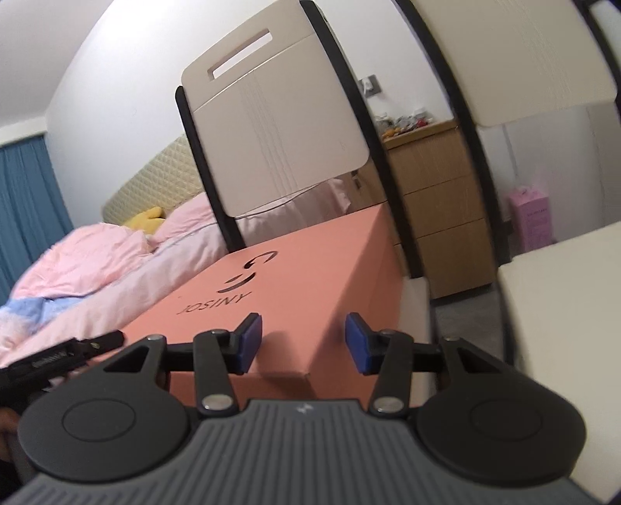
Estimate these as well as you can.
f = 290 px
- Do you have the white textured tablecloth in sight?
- no
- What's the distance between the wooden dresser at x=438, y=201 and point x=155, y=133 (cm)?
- 157.9 centimetres
